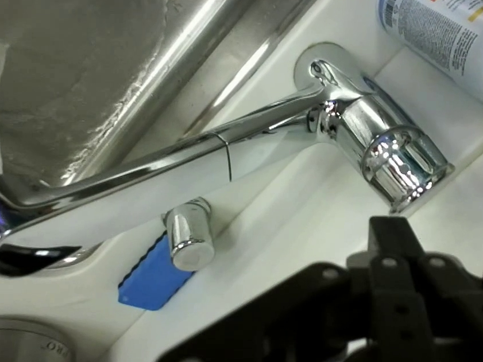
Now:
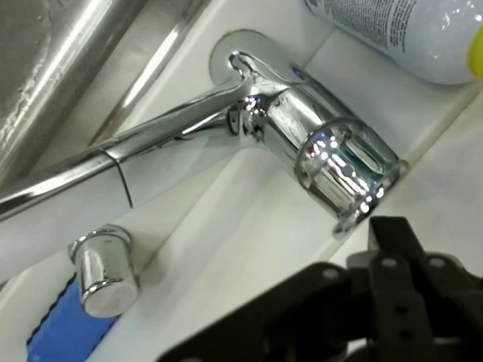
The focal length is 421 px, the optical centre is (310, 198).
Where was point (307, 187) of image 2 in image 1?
[369, 179]
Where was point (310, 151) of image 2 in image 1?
[375, 150]
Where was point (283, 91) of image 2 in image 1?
[357, 99]
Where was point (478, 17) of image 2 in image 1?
out of view
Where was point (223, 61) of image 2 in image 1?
[306, 69]
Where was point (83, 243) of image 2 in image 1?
[174, 209]
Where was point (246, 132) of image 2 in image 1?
[323, 129]
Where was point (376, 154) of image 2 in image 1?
[429, 157]
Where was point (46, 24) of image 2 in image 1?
[162, 25]
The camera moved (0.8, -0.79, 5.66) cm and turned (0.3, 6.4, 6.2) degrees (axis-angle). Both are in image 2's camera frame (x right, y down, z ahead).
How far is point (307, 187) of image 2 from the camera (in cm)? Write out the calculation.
Match in image 1: (369, 179)
Lens distortion: small
Corrected for the turn = (369, 179) rotated by (-0.3, -6.4, -6.2) degrees = (319, 178)
Disparity in x = 319 - 307 = 12 px
Pixels from centre = 319 - 310 = 9 px
Depth = (focal length * move right - pixels from centre * move ahead) / disparity = (421 * 0.8 - 9 * 5.66) / 12 = (336.8 - 50.94) / 12 = 285.86 / 12 = 23.8 cm
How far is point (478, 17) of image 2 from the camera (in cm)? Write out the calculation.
Match in image 1: out of view, so can't triangulate
Depth by eye ~ 21.4 cm
